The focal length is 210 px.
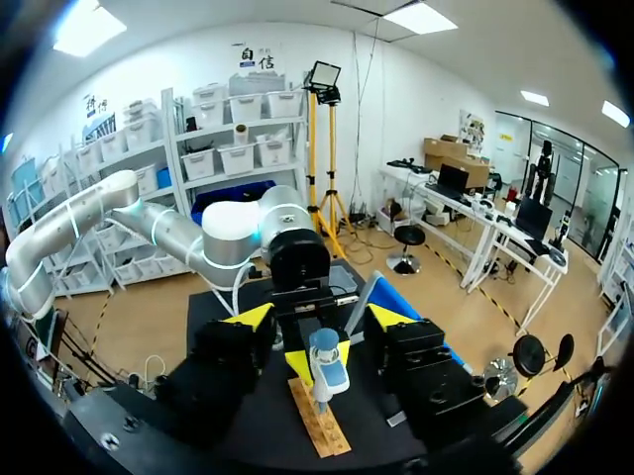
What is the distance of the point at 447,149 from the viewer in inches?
104.04

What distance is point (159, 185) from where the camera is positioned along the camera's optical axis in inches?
55.15

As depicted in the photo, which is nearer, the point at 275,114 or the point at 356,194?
the point at 275,114

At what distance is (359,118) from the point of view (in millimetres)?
2300

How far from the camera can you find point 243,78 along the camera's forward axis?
1612 mm

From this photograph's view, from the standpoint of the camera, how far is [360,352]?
52.7 centimetres

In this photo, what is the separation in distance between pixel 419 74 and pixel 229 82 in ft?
8.826

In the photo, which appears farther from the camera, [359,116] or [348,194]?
[348,194]

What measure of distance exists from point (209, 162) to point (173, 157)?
1.074ft

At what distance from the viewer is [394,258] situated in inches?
83.33

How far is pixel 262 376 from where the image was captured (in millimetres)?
457

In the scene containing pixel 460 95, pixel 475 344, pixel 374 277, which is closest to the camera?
pixel 374 277

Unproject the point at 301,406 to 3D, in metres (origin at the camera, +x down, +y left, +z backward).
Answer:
(0.432, 0.049, -0.381)

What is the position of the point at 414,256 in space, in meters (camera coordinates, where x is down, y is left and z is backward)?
(0.274, -1.024, -2.131)

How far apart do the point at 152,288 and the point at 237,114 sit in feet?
6.377

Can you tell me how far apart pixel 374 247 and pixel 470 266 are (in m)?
1.104

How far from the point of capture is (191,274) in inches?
73.69

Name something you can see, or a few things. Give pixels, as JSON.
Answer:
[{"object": "wooden tube rack", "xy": [319, 430]}]
